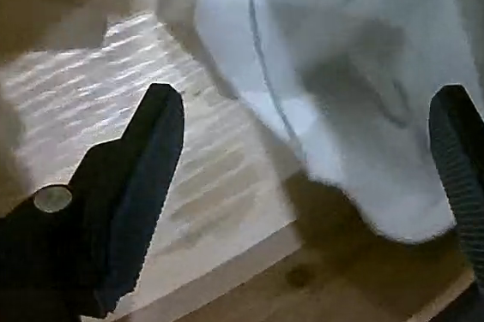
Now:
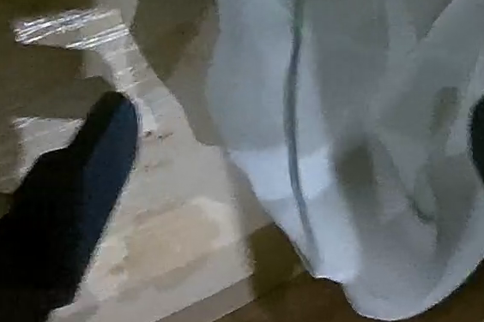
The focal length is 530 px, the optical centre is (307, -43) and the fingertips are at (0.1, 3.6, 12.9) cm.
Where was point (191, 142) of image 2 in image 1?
[219, 98]
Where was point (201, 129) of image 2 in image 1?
[222, 87]
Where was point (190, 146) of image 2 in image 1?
[218, 101]
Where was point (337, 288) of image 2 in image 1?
[355, 214]
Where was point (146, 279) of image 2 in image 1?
[204, 224]
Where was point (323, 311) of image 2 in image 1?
[361, 247]
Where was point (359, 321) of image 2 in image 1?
[389, 248]
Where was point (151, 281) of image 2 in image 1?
[208, 225]
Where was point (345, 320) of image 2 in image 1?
[380, 253]
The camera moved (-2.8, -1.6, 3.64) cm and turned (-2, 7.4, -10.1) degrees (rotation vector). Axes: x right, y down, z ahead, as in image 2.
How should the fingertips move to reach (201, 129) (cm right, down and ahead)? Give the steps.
Same point in image 1: (222, 87)
Lens distortion: large, but it mostly cancels out here
Corrected for the turn = (222, 87) rotated by (2, -7.4, 10.1) degrees = (130, 48)
Parallax in y = 48 - 129 = -81 px
Pixels from centre = 48 - (-43) = 91 px
Depth = (focal length * move down - pixels from centre * move ahead) / parallax = (530 * (-1.6) - 91 * 3.64) / (-81) = (-848 - 331.24) / (-81) = -1179.24 / (-81) = 14.6 cm
Right of the camera ~ -3.1 cm
Down from the camera ~ 5.0 cm
Offset = (right, down, depth) - fingertips = (-3.1, 5.0, 14.6) - (0.1, 3.6, 12.9) = (-3.2, 1.4, 1.7) cm
Is that point where the fingertips would close? maybe
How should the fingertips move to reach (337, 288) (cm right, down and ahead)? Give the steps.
Same point in image 1: (355, 214)
Lens distortion: too large to triangulate
Depth by eye ~ 17.1 cm
Right of the camera ~ 1.1 cm
Down from the camera ~ 12.5 cm
Offset = (right, down, depth) - fingertips = (1.1, 12.5, 17.1) - (0.1, 3.6, 12.9) = (1.0, 8.9, 4.2) cm
Is that point where the fingertips would close? no
